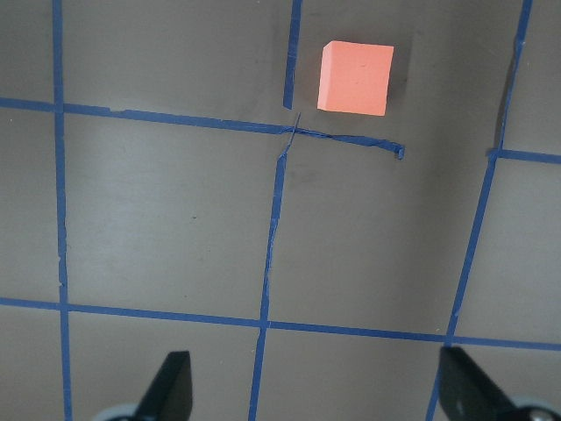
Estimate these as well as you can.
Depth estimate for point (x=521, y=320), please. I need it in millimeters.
About 514 mm from the camera.
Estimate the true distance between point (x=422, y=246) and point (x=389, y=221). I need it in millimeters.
Around 51 mm, point to point.
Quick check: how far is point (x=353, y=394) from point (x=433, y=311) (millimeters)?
My estimate is 154 mm.
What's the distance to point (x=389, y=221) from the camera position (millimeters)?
It's roughly 475 mm from the lens.
